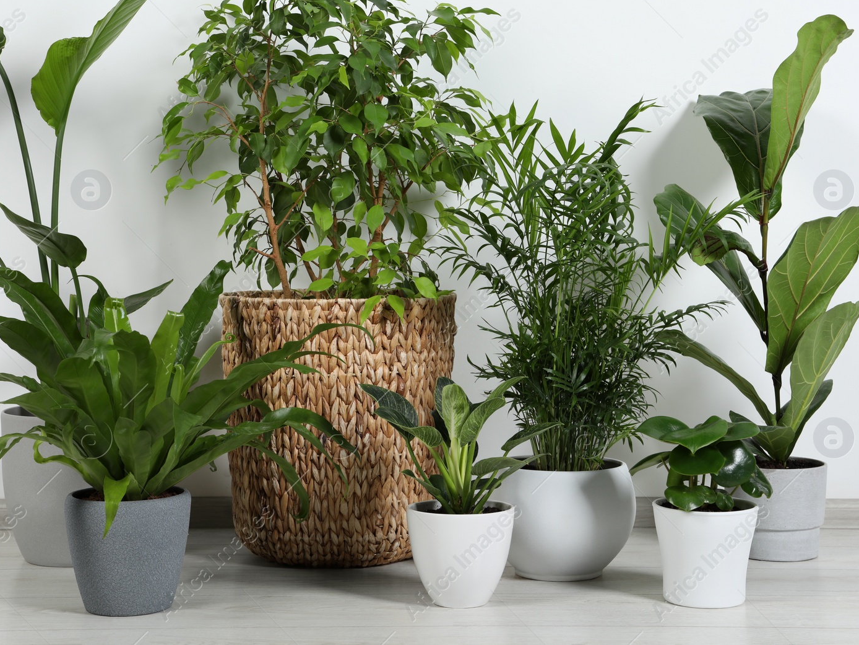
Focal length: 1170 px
Q1. Please check if the potted plant at (782, 285)'s width goes beyond 0.2 m.
a. No b. Yes
A1. b

Q2. What is the maximum extent of the speckled gray pot at (35, 495)?
a. 0.21 m b. 0.41 m
A2. a

Q3. Estimate how far from the lens the speckled gray pot at (35, 495) is.
a. 1.53 m b. 2.90 m
A3. a

Q4. If I set the wicker basket planter at (345, 407) beside the potted plant at (782, 285), which one is bigger?
a. the wicker basket planter b. the potted plant
A4. b

Q5. Find the distance between the potted plant at (782, 285) and the camera.
a. 1.55 m b. 2.72 m
A5. a

